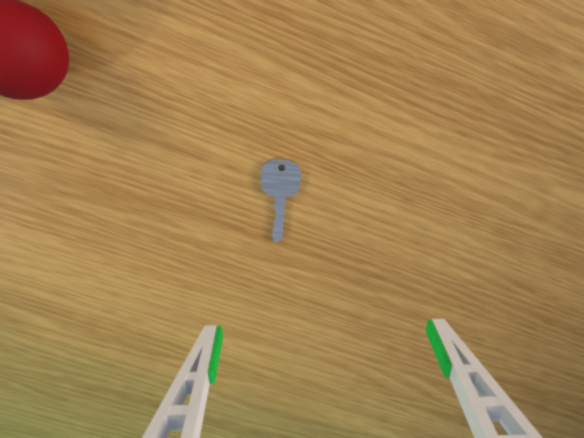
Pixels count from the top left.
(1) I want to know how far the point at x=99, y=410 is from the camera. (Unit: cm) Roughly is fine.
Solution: I'd estimate 33 centimetres.
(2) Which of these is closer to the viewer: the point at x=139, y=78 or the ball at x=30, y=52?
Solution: It looks like the ball at x=30, y=52 is nearer.
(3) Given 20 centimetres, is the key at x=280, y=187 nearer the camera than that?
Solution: No
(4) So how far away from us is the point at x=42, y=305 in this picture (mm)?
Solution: Its depth is about 289 millimetres.
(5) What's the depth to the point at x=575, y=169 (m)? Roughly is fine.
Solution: I'd estimate 0.24 metres.
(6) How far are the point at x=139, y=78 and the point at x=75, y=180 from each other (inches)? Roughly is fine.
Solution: Around 3 inches, point to point.
